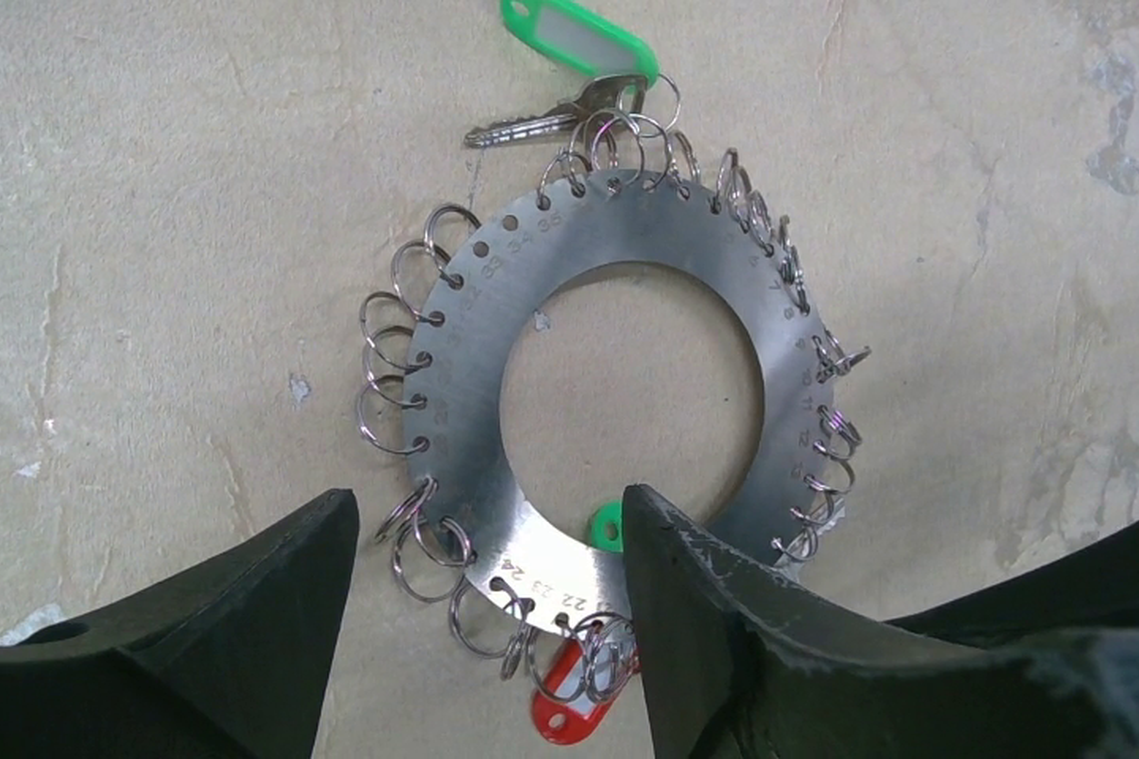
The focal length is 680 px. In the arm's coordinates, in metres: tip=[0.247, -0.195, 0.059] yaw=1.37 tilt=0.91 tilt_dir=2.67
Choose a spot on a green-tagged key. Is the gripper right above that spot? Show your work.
Green-tagged key: at (573, 35)
Where the gripper would land: (446, 480)
Error right in the image: about 0.036 m
Error up in the image: about 0.129 m
Image right, in the arm's axes = (cos(yaw), sin(yaw)) = (cos(1.37), sin(1.37)) = (0.199, 0.980)
Image up, in the arm's axes = (-sin(yaw), cos(yaw)) = (-0.980, 0.199)
Move = error right * image right + error up * image up = 0.036 * (0.199, 0.980) + 0.129 * (-0.980, 0.199) = (-0.119, 0.061) m
New position = tip + move = (0.247, -0.195) + (-0.119, 0.061) = (0.128, -0.134) m
Length of the move = sqrt((-0.119)^2 + 0.061^2) = 0.134 m
Lined up (within 0.02 m)? 0.134 >= 0.02, so no
